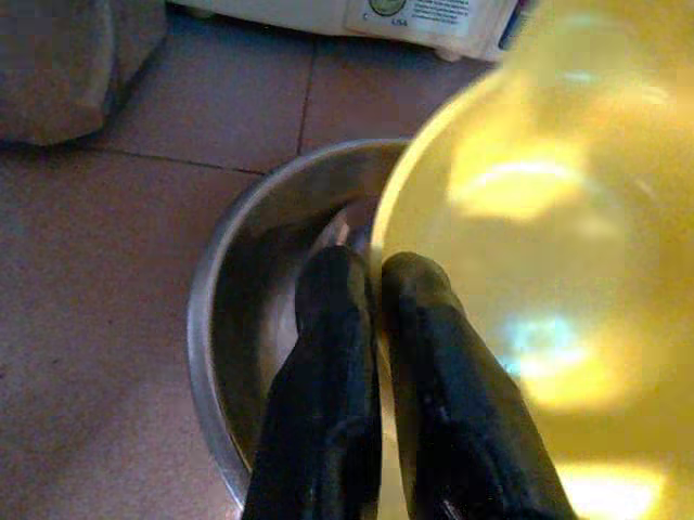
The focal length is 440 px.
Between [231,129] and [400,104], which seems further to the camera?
[400,104]

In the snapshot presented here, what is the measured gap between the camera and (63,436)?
0.123 meters

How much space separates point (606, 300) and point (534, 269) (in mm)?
26

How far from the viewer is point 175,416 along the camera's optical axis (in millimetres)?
131

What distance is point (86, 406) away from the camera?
0.129 meters

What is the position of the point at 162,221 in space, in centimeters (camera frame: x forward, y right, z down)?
(17.0, -7.3, -1.4)

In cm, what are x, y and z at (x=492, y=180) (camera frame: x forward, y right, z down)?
(13.5, 4.5, -2.4)

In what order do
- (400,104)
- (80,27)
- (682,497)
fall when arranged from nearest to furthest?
(682,497) → (80,27) → (400,104)

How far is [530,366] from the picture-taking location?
13.4cm

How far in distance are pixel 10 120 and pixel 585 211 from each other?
7.66 inches

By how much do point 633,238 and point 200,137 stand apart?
7.00 inches

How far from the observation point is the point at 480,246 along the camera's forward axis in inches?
5.32

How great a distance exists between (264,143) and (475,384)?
0.563 feet

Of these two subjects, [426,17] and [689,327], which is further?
[426,17]

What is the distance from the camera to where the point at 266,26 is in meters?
0.256

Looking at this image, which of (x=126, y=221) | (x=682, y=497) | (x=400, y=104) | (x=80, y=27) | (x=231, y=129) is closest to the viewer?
(x=682, y=497)

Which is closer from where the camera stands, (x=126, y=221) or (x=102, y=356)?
(x=102, y=356)

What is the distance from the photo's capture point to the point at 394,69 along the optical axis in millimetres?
260

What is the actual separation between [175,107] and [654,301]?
0.210m

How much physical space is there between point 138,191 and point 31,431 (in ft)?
0.307

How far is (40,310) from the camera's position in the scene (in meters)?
0.142

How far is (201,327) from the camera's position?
0.453ft

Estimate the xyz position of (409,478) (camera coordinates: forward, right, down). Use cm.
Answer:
(6.6, 0.9, 3.3)
